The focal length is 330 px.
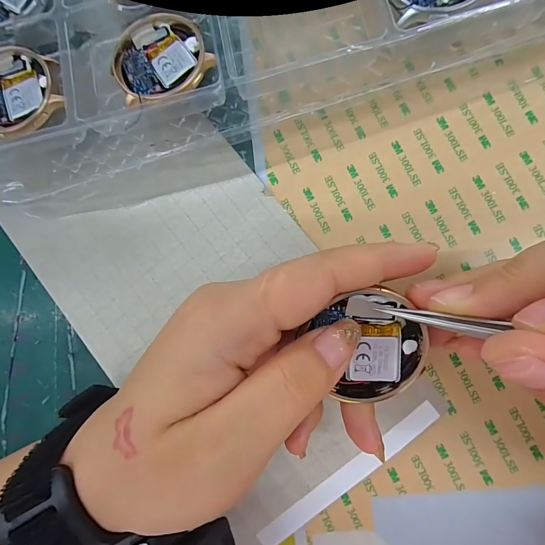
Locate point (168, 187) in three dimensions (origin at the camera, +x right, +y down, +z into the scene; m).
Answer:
(-0.058, -0.047, 0.184)

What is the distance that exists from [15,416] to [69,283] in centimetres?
8.0

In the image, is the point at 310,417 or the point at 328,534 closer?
the point at 310,417

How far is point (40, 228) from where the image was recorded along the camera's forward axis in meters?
0.19

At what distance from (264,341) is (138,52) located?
15.4 centimetres

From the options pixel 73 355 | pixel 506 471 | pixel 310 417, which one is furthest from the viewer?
pixel 73 355

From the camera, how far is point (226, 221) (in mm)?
180

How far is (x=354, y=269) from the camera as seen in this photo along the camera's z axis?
10.6 cm

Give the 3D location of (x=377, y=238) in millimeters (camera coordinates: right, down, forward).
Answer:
(55, -18, 172)

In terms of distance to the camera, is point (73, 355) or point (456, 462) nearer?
point (456, 462)

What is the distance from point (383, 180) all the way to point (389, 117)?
0.112 feet

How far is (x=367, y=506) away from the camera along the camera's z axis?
0.528ft

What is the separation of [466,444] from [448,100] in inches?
6.82

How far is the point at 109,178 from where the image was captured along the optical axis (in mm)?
181

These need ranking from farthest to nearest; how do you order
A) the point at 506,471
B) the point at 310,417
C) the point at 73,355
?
the point at 73,355 > the point at 506,471 > the point at 310,417

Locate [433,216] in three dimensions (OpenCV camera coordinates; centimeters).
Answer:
(8.2, -2.9, 17.0)

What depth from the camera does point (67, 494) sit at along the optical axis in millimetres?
106

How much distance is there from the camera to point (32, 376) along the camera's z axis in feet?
0.61

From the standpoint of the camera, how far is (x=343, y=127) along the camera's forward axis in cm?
17.7

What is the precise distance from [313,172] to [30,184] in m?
0.15

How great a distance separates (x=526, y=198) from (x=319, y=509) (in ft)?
0.61

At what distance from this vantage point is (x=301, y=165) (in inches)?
6.97

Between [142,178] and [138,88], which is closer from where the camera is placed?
[138,88]
